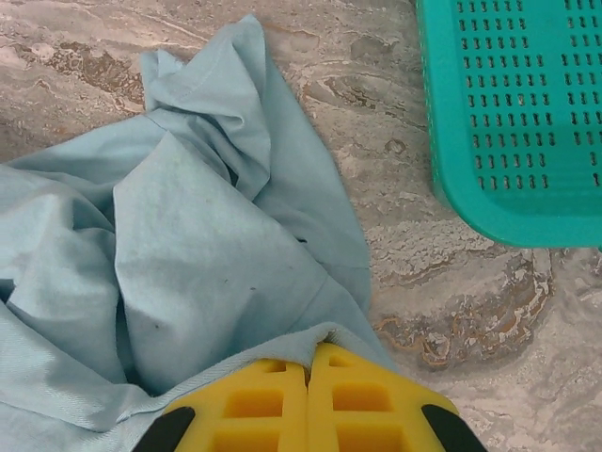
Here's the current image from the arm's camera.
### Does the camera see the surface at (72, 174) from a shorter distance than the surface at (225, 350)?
No

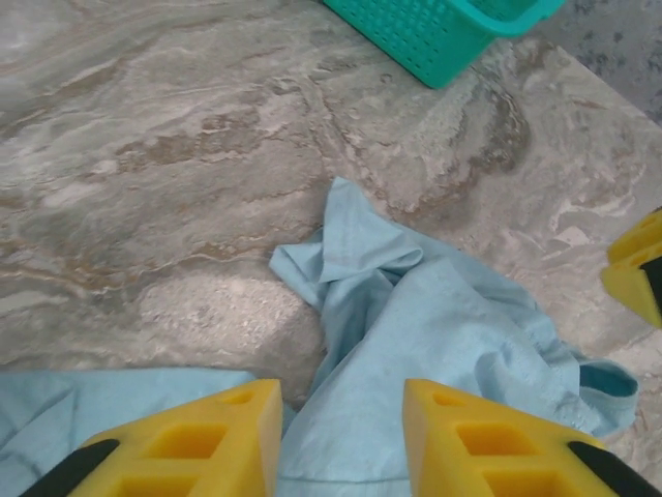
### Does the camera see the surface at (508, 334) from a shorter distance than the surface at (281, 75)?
Yes

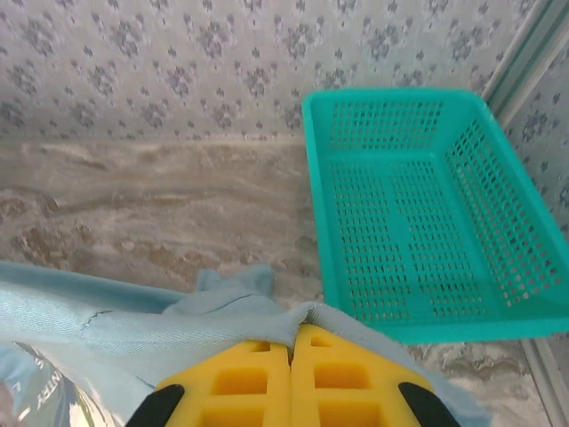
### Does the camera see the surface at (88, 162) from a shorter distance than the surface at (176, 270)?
No

